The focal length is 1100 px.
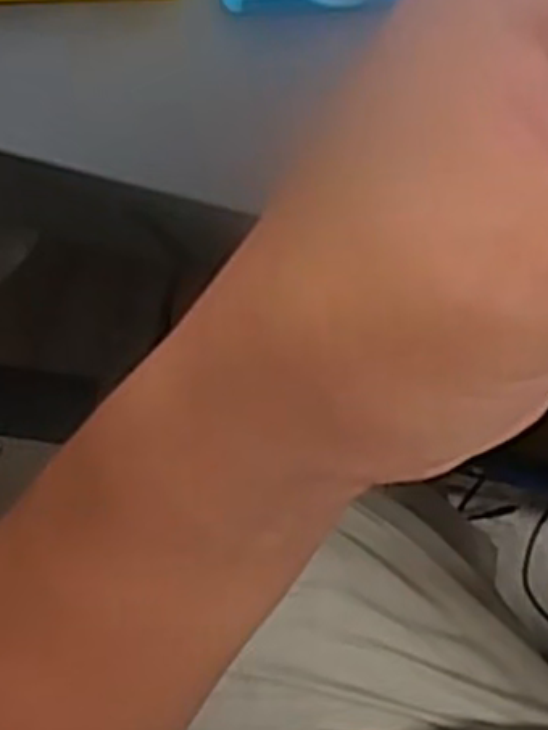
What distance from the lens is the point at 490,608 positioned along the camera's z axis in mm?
576

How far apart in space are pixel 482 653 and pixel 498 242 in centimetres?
43.3

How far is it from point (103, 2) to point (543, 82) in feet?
0.635

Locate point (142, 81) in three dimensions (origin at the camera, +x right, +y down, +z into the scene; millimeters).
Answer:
(-38, -83, 329)

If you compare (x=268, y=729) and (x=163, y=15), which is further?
(x=268, y=729)

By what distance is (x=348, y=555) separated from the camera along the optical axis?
1.767 feet

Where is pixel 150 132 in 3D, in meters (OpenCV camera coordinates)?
(-0.035, -0.067, 0.327)

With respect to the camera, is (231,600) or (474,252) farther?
(231,600)

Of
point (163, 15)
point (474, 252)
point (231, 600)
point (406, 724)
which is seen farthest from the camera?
point (406, 724)

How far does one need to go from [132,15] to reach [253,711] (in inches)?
13.17

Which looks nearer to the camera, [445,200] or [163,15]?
[445,200]

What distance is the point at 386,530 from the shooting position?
21.82 inches

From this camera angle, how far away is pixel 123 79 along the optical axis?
1.084ft

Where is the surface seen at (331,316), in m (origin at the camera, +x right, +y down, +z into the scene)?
(0.010, -0.008, 0.181)

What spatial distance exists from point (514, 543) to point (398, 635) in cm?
48.1

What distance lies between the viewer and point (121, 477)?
22.8cm

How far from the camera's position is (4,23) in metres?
0.338

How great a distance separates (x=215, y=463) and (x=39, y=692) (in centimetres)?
10.1

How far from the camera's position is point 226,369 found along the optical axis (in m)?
0.199

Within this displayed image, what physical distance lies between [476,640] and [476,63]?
0.435 meters

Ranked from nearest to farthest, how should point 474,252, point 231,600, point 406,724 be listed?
1. point 474,252
2. point 231,600
3. point 406,724

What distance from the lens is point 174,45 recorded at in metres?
0.330

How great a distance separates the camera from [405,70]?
180 millimetres
